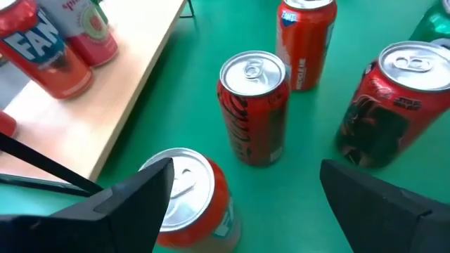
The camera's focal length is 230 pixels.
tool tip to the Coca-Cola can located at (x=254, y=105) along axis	8 cm
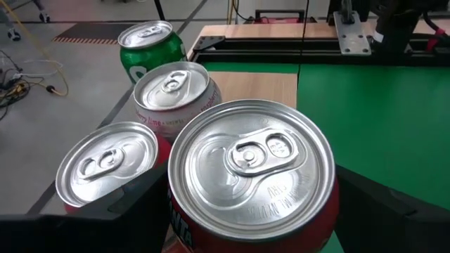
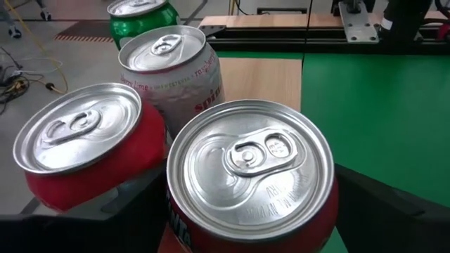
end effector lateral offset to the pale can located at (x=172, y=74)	4 cm to the left
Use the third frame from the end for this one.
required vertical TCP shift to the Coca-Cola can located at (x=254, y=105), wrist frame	1 cm up
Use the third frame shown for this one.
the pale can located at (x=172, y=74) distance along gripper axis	3 cm
